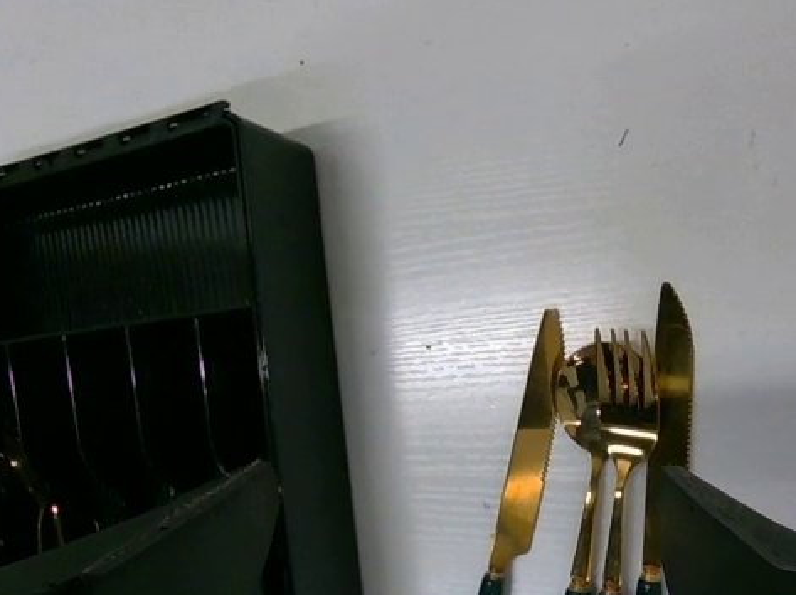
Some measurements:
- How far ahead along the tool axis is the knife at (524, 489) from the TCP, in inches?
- 2.7 inches
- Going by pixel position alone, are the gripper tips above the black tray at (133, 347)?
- no
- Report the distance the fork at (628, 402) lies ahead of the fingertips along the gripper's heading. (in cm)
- 7.8 centimeters
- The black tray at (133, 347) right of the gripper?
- no
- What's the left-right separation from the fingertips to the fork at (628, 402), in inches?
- right by 2.3 inches
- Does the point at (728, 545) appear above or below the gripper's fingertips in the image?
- below
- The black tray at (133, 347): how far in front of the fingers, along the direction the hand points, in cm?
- 13.4 centimeters
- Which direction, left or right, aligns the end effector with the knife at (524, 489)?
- right
